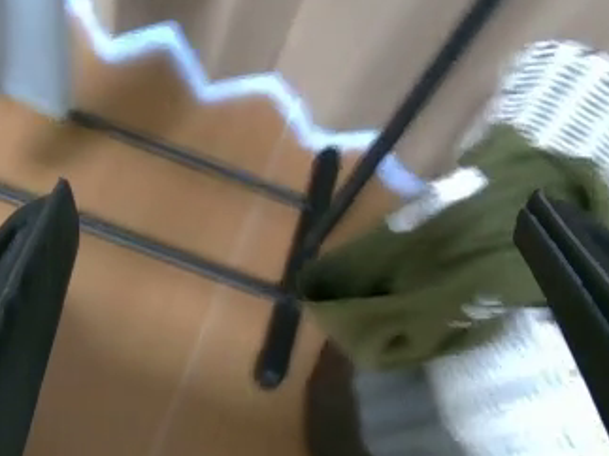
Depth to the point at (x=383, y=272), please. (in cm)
About 41.6 cm from the camera.

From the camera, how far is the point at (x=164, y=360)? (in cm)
Around 72.2 cm.

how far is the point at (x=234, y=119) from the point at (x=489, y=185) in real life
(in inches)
Close to 21.7 in.

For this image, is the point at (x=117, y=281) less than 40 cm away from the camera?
no

